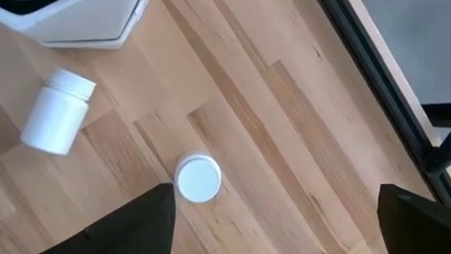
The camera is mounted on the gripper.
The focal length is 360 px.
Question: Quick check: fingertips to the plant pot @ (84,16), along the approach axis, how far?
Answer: 16.9 cm

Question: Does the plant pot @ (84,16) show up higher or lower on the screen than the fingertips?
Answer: higher

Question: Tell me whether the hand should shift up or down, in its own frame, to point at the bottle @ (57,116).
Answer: down

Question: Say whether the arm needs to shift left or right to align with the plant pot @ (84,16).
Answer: left

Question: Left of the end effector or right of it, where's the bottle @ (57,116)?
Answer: left

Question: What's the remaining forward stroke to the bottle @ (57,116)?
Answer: 19.6 cm

